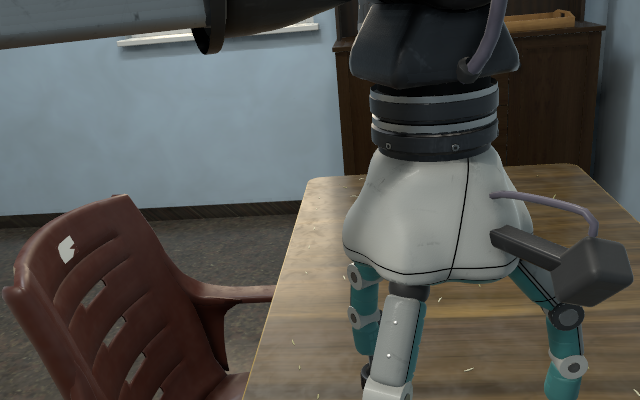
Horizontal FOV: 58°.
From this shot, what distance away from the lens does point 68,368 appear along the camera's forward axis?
0.911 m

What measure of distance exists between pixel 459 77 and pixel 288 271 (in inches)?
37.51

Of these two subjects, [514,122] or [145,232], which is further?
[514,122]

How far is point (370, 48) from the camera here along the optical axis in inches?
10.11

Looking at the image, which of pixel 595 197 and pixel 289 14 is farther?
pixel 595 197

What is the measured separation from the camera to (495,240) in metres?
0.252

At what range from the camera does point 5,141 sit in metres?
3.432

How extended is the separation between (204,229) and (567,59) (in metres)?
2.100

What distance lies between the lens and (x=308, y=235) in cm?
131.9

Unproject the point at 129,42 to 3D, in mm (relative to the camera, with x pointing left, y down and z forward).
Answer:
(1027, -849, 3096)

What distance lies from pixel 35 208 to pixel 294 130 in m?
1.719

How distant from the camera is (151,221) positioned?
3.534 metres

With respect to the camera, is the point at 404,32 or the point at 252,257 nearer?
the point at 404,32

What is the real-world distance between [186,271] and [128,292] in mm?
1673

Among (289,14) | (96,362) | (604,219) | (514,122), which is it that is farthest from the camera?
(514,122)

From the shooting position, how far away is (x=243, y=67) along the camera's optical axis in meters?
3.155

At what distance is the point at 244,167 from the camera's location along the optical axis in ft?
11.048

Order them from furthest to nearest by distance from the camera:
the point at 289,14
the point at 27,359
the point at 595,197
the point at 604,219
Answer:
the point at 27,359 → the point at 595,197 → the point at 604,219 → the point at 289,14

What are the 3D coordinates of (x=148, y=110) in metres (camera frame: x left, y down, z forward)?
(0.982, -0.512, 3.289)

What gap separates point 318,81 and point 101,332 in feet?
7.462

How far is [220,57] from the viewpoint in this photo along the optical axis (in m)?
3.145

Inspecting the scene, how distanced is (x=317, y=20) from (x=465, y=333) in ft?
7.962

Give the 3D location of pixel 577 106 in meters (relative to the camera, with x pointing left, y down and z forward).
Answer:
(-1.190, -0.432, 2.654)
